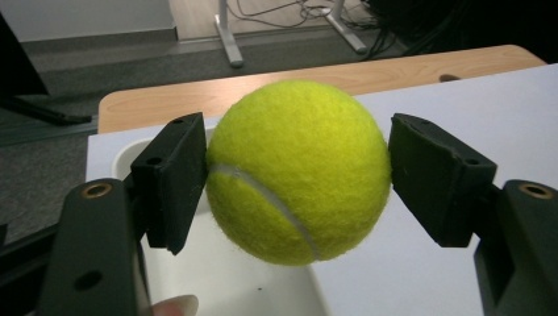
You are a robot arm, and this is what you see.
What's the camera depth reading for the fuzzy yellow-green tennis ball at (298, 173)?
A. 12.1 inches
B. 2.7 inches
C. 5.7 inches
B.
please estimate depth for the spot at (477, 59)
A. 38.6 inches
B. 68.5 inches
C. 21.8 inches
C.
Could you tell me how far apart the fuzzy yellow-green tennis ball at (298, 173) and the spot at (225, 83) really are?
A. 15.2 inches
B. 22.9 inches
A.
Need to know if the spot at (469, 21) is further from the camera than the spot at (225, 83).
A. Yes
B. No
A.
